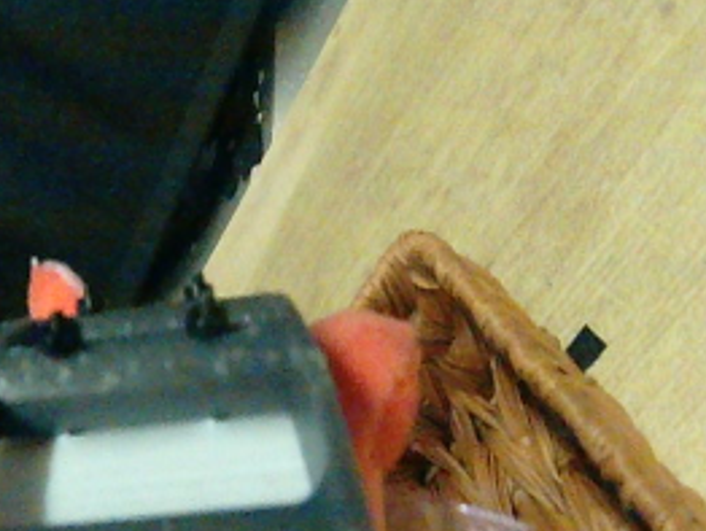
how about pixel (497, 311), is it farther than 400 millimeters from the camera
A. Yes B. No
B.

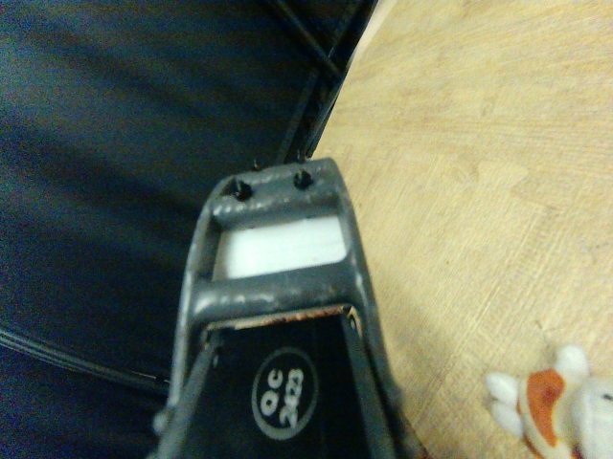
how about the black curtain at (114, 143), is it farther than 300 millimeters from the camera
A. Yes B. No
A.

